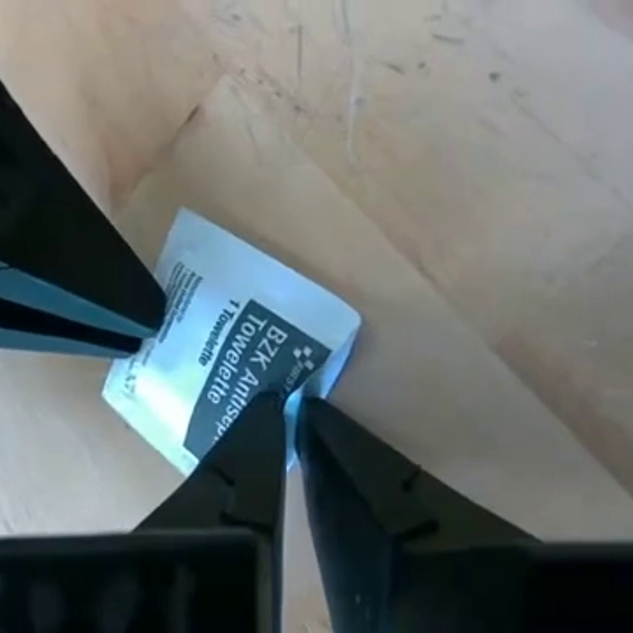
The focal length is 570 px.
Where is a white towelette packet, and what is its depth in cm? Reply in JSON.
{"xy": [257, 333], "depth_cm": 11.3}
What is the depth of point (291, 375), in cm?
10.9
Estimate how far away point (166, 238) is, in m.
0.13
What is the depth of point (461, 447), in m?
0.10
